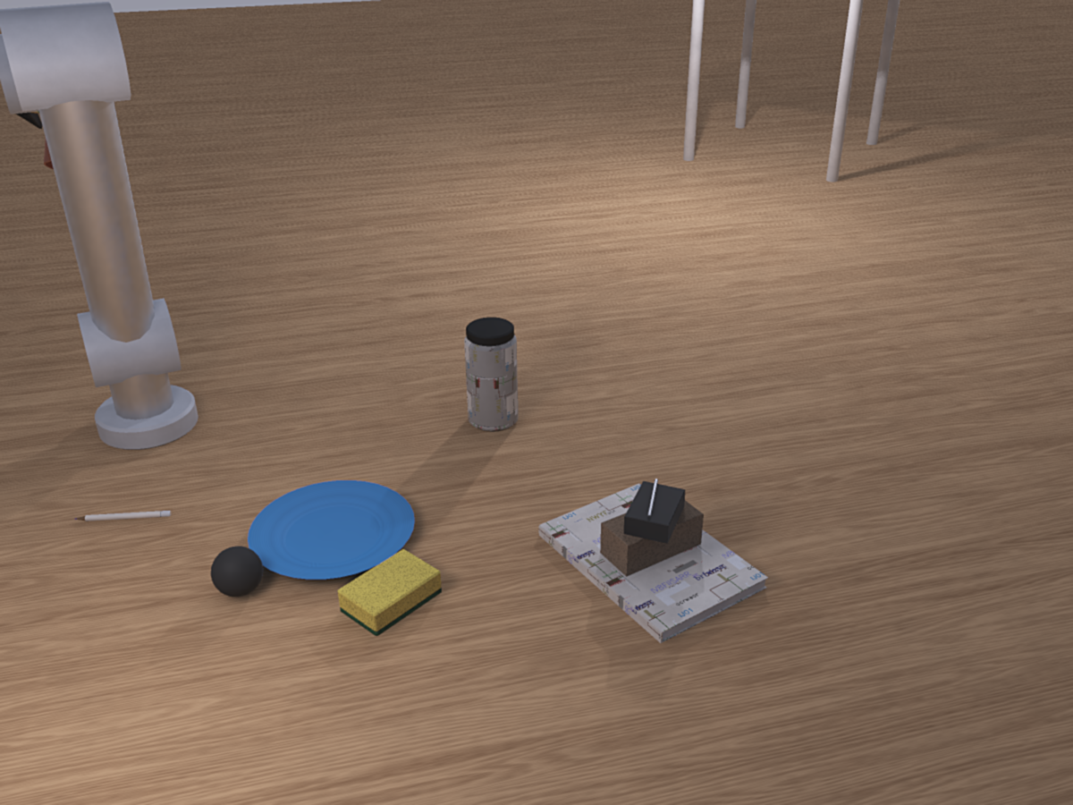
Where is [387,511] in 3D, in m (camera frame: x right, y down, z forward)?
(-0.187, 0.136, 1.253)

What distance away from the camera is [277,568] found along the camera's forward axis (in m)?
1.15

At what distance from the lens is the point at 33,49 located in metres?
1.05

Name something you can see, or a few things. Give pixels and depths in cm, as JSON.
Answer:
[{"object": "pen", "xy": [125, 516], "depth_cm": 125.6}, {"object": "box", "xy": [660, 515], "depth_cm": 111.1}]

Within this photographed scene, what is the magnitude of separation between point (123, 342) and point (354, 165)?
1.38 m

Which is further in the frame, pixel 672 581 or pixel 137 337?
pixel 137 337

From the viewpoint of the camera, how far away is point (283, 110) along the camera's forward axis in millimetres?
3142

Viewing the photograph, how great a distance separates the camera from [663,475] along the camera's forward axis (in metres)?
1.33

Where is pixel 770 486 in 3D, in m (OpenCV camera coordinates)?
(0.307, 0.110, 1.310)

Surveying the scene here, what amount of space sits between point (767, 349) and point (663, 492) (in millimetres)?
592

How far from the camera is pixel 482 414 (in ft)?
4.65

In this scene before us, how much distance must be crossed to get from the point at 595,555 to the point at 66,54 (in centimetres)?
79.6

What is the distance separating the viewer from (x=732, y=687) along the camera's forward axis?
1002 millimetres

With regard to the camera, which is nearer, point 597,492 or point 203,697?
point 203,697

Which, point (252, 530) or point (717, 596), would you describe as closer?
point (717, 596)

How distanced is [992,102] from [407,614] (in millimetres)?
2836

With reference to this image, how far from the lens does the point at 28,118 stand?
160.7 cm

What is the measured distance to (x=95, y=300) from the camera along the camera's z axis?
4.255ft
